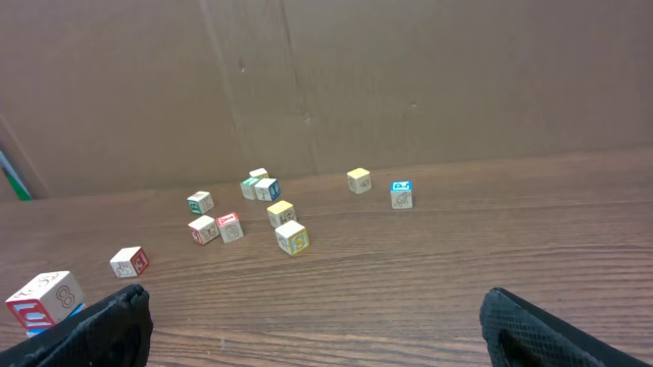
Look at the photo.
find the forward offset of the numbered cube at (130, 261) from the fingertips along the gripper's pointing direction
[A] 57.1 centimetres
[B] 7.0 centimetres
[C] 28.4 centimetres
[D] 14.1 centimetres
[C]

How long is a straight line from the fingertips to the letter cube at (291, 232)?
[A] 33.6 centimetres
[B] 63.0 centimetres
[A]

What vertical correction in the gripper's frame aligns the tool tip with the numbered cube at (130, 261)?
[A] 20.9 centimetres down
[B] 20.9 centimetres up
[A]

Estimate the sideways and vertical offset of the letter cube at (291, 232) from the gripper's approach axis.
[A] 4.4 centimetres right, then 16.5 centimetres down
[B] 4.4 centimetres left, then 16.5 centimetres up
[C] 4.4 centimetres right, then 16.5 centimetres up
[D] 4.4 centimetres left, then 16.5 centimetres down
[D]

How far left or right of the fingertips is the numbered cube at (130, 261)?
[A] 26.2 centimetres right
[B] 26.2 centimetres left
[B]

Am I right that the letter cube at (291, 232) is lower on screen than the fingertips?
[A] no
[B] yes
[A]

